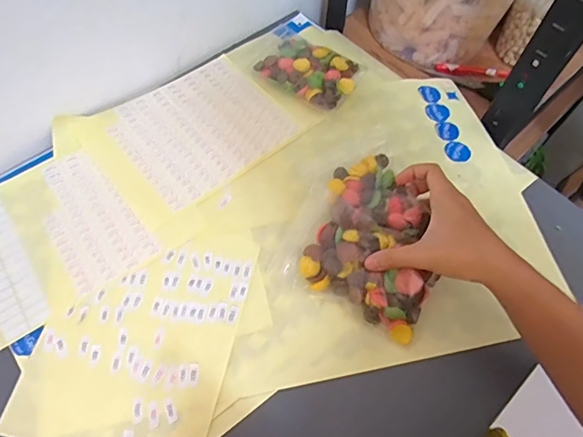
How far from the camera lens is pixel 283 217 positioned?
0.436m

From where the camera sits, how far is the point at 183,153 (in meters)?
0.478

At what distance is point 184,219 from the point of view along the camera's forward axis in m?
0.440

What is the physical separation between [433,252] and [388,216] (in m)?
0.066

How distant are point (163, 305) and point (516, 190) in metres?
0.384

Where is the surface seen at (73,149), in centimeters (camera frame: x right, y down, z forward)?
(-23.8, -7.5, 47.3)

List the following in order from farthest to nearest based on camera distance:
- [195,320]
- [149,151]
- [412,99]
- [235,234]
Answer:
[412,99], [149,151], [235,234], [195,320]

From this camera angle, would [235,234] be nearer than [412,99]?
Yes

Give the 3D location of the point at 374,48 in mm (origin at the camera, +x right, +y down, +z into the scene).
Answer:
(121, -249, 632)

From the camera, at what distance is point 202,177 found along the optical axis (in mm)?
464

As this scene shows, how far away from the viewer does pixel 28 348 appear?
0.378m

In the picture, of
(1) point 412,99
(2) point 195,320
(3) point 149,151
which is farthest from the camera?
(1) point 412,99

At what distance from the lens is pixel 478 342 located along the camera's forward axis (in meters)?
0.382

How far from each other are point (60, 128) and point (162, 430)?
0.331 meters

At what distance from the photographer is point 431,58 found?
0.626 m

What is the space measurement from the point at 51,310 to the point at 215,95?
295mm

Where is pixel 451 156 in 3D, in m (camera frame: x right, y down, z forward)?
(0.181, -0.070, 0.489)

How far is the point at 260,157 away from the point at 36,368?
289mm

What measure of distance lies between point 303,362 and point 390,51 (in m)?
0.466

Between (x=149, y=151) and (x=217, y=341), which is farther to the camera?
(x=149, y=151)

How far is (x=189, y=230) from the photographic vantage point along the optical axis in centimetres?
43.3

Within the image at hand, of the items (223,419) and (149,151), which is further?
(149,151)

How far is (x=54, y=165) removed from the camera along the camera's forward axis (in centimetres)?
46.4
